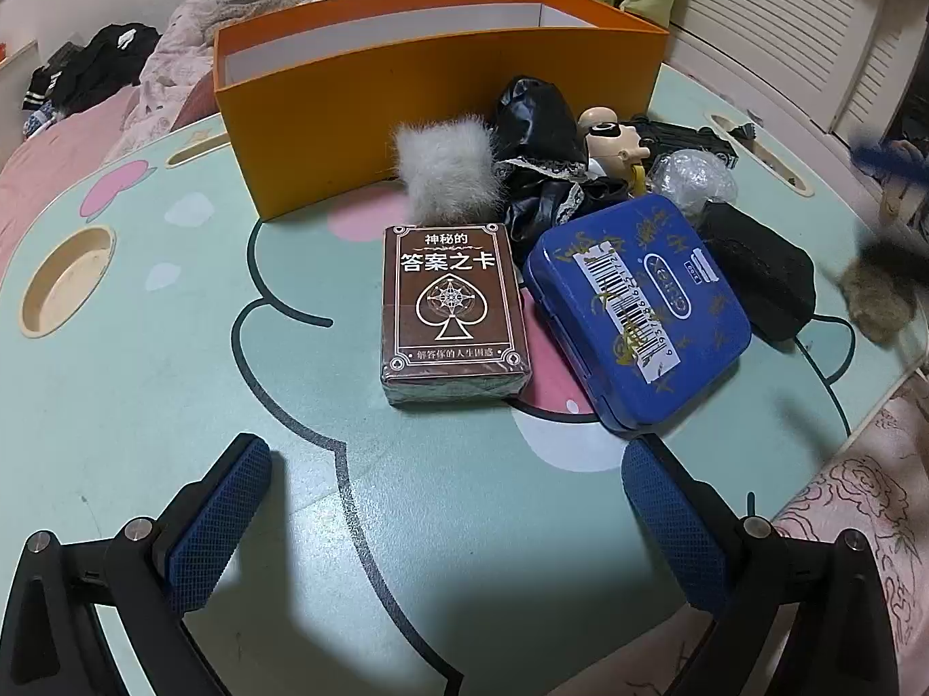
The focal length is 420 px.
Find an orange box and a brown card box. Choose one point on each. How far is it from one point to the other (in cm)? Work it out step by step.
Orange box: pixel (316, 83), depth ≈ 12.8 cm
Brown card box: pixel (452, 307), depth ≈ 12.1 cm
Gap in the image plane ≈ 9.7 cm
Depth gap = 12.8 - 12.1 = 0.7 cm
Distance = √(gap in the image plane² + depth gap²) = √(9.7² + 0.7²) = 9.7 cm
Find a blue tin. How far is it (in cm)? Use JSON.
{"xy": [641, 310], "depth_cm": 11.5}
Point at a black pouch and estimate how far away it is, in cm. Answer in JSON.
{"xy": [769, 273], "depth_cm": 12.1}
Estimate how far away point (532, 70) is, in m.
0.158
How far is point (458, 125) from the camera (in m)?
0.149
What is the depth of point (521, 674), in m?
0.083
